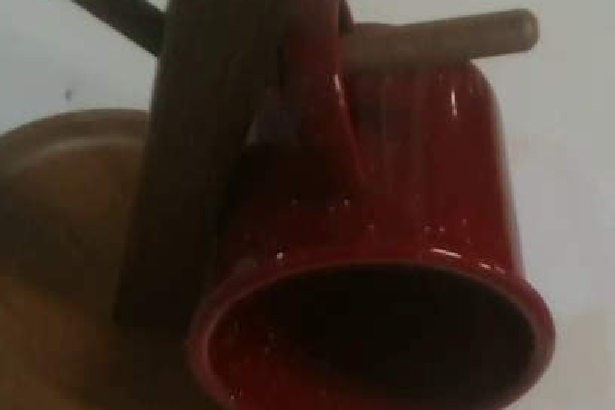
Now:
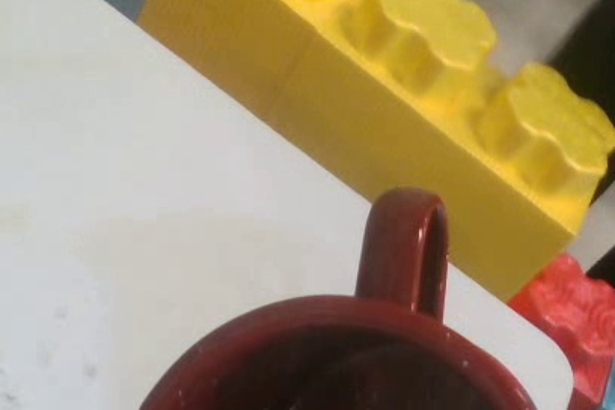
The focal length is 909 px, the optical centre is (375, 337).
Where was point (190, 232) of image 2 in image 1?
[579, 93]
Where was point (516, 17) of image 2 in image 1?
out of view
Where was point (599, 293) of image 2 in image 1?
out of view
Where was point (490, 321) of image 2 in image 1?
out of view
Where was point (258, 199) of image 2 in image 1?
out of view
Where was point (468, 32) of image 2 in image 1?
out of view
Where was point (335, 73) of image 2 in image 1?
out of view
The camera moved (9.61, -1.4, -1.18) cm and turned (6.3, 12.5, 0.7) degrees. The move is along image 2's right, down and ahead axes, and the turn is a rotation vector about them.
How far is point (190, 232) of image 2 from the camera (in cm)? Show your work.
In image 1: (579, 93)
Lens distortion: small
With the camera's turn undone = (579, 93) rotated by (-6.3, -12.5, -0.7) degrees = (373, 201)
Parallax in x = 373 - 190 = 183 px
Pixels from centre = 373 - 375 = -2 px
Depth = (focal length · move right - pixels from centre · move ahead) / parallax = (909 · 9.61 - (-2) · (-1.18)) / 183 = (8735.49 - 2.36) / 183 = 8733.13 / 183 = 47.7 cm
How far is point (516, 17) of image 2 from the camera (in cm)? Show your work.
In image 1: out of view, so can't triangulate
Depth by eye ≈ 225.0 cm
